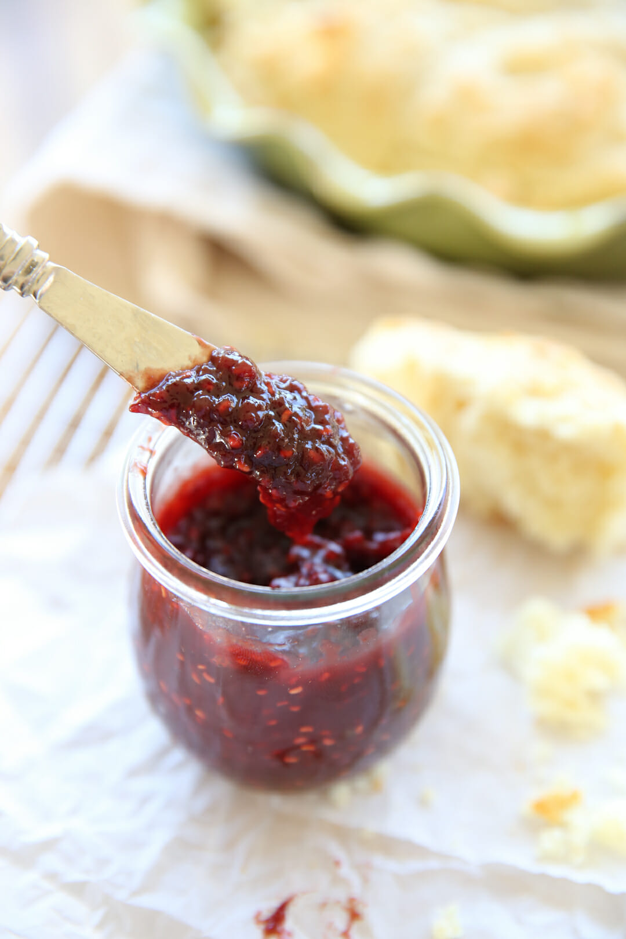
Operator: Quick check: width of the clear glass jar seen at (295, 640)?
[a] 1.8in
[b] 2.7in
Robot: b
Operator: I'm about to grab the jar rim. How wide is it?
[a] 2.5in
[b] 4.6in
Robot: a
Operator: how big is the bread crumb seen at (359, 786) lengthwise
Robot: 0.6in
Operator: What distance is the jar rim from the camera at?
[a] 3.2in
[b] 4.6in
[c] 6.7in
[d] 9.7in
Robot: d
